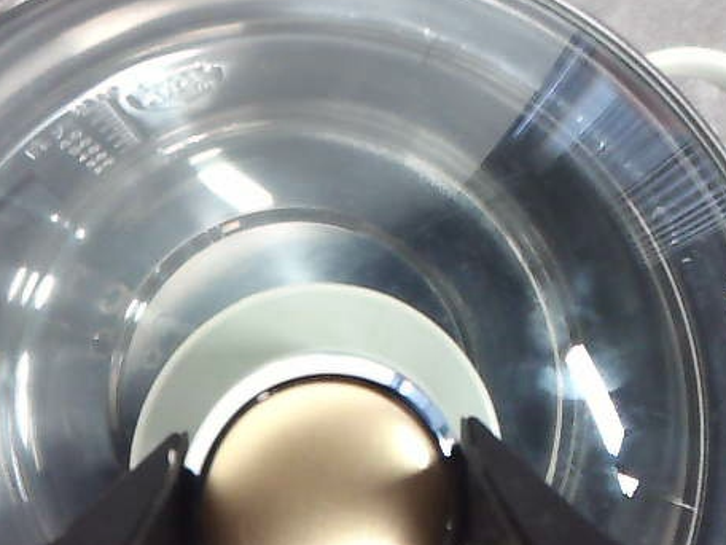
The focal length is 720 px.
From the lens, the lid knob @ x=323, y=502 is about 10 centimeters away.
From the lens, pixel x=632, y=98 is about 19 centimeters away.
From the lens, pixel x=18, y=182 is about 19 centimeters away.
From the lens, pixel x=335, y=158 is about 24 centimeters away.
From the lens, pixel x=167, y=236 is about 25 centimeters away.
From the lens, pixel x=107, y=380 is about 26 centimeters away.
